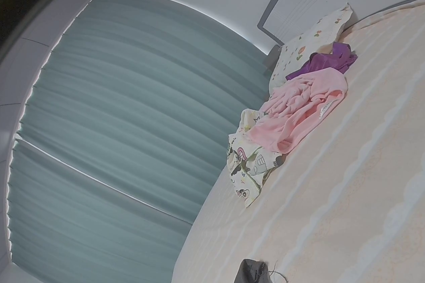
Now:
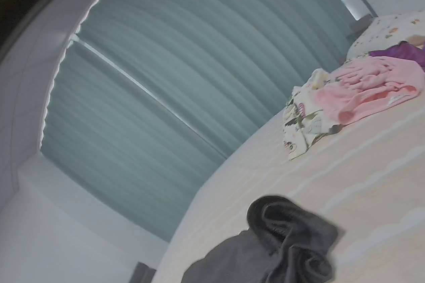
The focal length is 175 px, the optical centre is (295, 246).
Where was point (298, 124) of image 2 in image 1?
[243, 169]
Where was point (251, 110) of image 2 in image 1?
[199, 172]
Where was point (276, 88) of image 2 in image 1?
[215, 143]
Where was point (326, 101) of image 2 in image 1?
[261, 137]
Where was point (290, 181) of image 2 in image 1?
[254, 228]
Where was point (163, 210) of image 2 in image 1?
out of view
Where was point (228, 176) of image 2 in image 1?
[197, 242]
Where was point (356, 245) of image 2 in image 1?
[347, 276]
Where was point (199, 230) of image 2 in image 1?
out of view
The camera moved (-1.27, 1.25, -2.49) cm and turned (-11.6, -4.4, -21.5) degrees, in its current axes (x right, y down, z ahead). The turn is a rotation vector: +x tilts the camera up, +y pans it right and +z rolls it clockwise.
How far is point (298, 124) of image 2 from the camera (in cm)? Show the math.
Match in image 1: (243, 169)
Lens distortion: too large to triangulate
Estimated depth ~ 33.4 cm
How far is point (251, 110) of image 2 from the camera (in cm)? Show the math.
Match in image 1: (199, 172)
Lens distortion: too large to triangulate
Estimated depth ~ 127.1 cm
